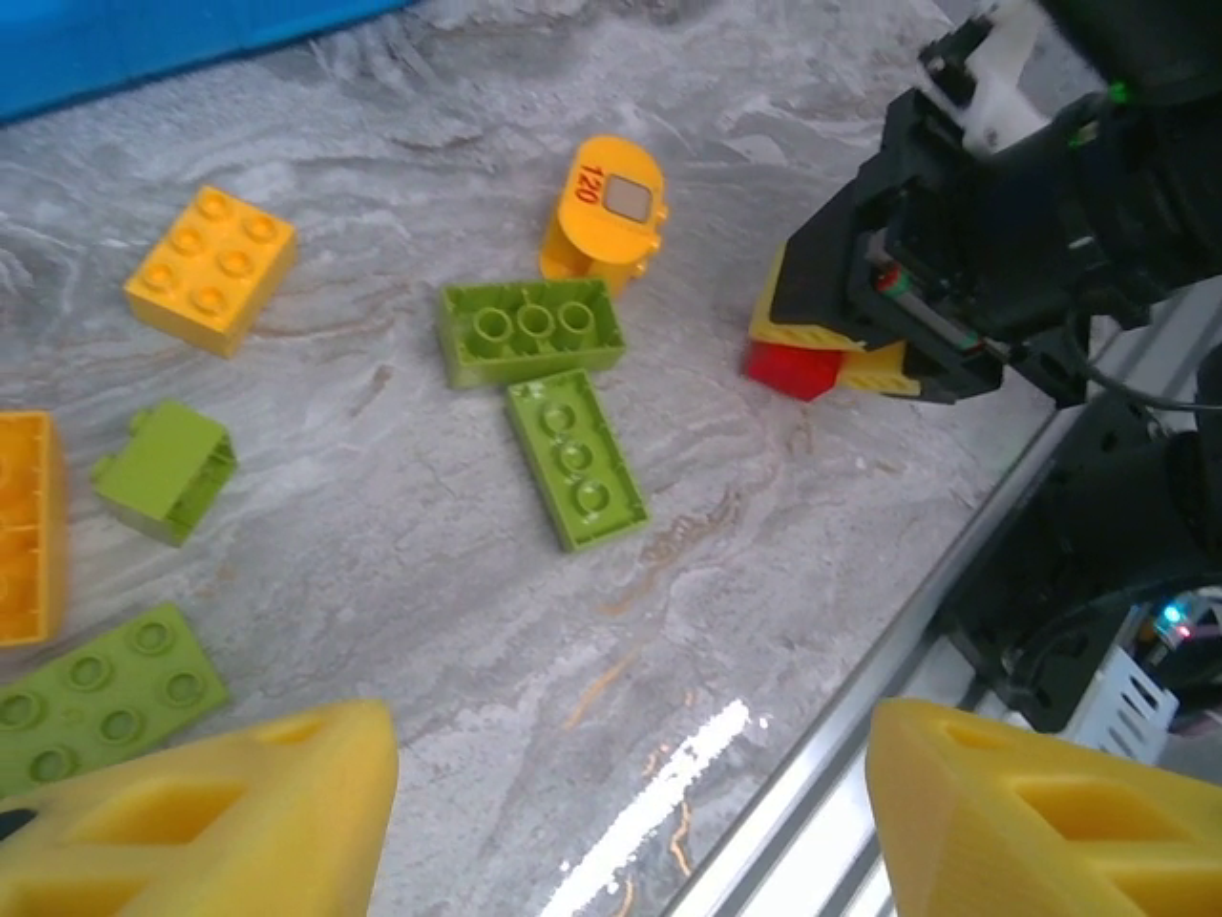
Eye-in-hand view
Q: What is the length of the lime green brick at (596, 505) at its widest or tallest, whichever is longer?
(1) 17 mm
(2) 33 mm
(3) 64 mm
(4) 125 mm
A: 3
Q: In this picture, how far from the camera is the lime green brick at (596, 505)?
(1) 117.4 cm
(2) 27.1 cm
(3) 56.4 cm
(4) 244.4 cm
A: 2
